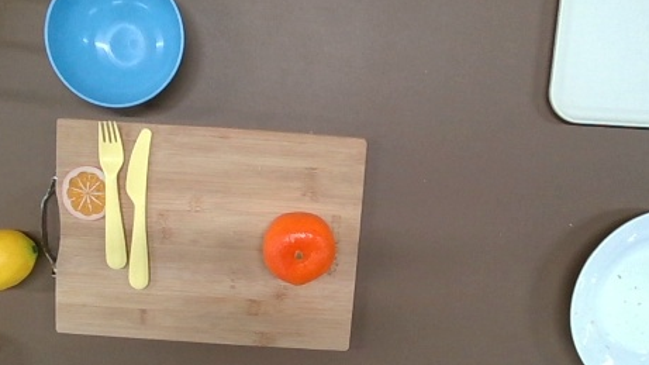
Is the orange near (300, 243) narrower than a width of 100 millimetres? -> yes
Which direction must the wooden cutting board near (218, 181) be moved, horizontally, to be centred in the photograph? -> right
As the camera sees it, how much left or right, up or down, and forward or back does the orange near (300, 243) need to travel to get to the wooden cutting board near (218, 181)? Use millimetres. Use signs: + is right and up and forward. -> (-86, 62, 47)
